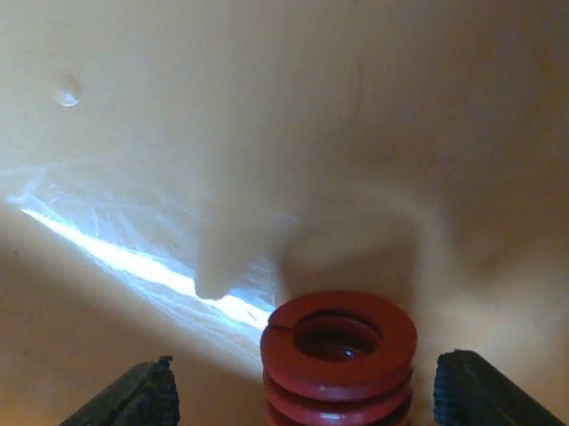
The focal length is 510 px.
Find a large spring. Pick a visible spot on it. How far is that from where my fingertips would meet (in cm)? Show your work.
Where the fingertips would meet: at (291, 382), depth ~ 9.6 cm
Large spring: at (338, 350), depth ~ 10.7 cm
Ahead = object depth - fingertip depth = 10.7 - 9.6 = 1.1 cm
Right of the fingertips ~ 1.0 cm
Down from the fingertips ~ -0.3 cm
Distance = sqrt(ahead**2 + right**2 + down**2) = sqrt(1.1**2 + 1.0**2 + (-0.3)**2) = 1.5 cm
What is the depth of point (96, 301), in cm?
11.6
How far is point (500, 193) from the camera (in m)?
0.103
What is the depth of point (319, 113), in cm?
10.0
